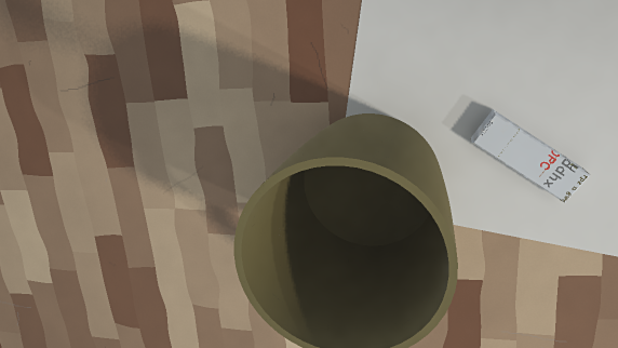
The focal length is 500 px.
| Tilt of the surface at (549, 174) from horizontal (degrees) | 0 |
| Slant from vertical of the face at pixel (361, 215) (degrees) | 90 |
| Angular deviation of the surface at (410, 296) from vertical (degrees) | 2 |
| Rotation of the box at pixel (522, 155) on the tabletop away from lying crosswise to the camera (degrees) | 30 |
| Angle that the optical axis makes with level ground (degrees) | 67 |
